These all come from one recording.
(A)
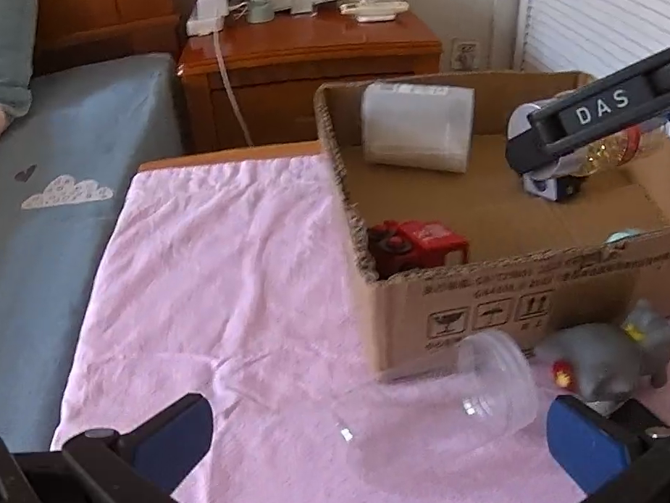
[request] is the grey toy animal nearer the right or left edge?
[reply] right
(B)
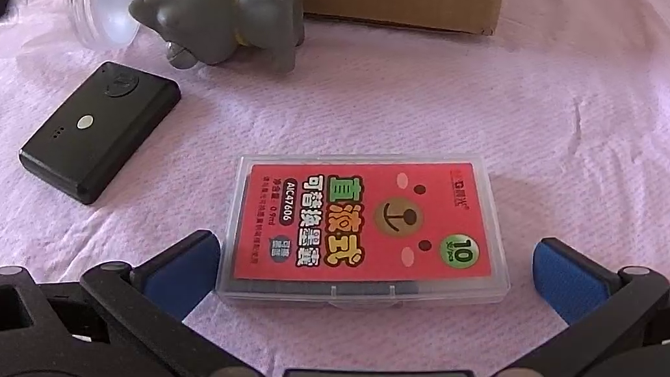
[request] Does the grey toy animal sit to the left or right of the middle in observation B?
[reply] left
